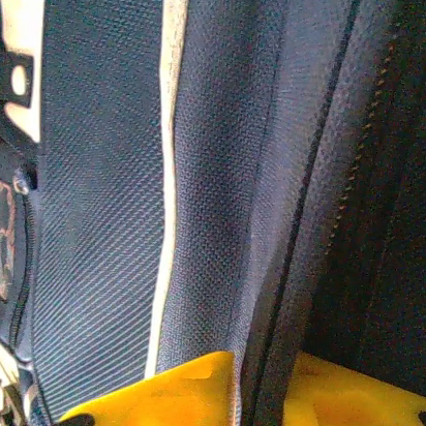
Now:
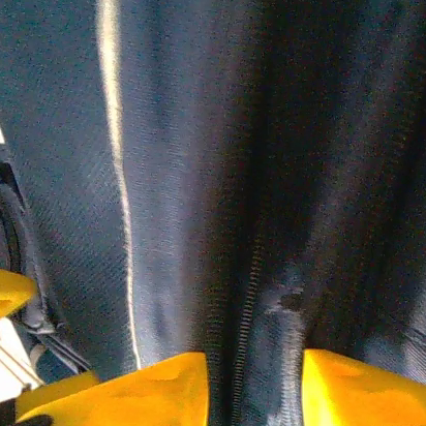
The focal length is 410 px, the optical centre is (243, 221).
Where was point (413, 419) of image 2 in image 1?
on the gripper
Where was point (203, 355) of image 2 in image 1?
on the gripper
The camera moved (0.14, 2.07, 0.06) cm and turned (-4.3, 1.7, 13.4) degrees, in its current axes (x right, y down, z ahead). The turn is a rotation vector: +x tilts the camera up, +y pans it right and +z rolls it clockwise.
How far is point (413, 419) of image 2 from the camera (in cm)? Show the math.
Match in image 1: it moves with the camera, so can't triangulate
Depth ≈ 6.3 cm
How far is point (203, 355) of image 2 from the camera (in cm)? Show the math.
Match in image 1: it moves with the camera, so can't triangulate
Depth ≈ 8.6 cm
